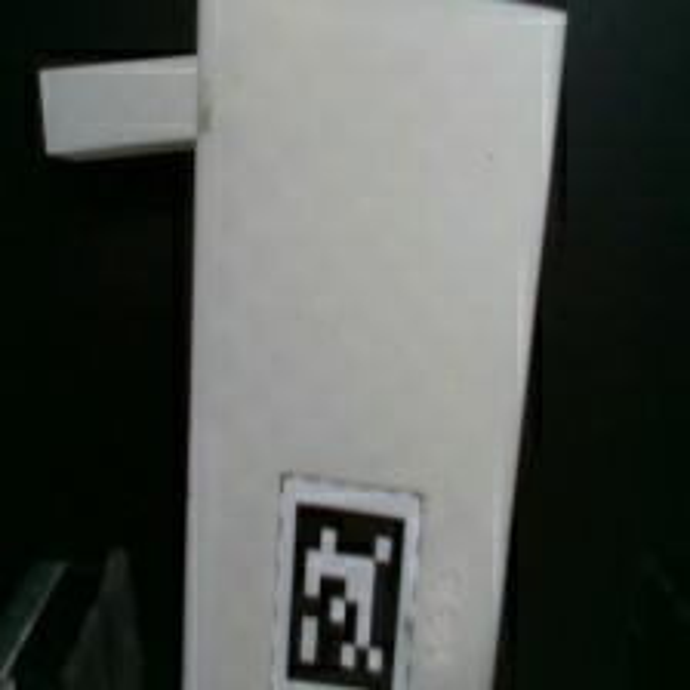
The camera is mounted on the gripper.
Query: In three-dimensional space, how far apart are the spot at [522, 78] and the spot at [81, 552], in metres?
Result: It's about 0.262 m.
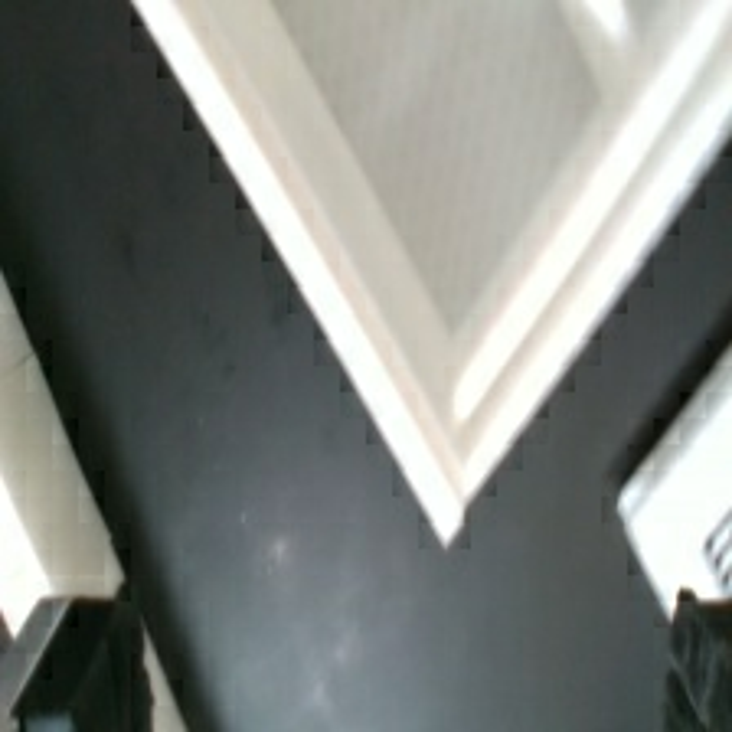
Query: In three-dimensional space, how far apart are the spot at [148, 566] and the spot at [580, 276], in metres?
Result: It's about 0.175 m.
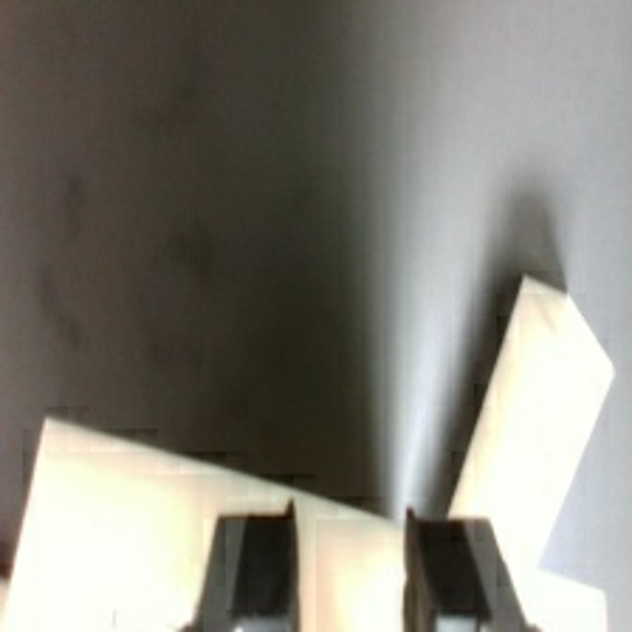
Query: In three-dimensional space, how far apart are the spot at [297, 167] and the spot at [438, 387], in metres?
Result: It's about 0.081 m.
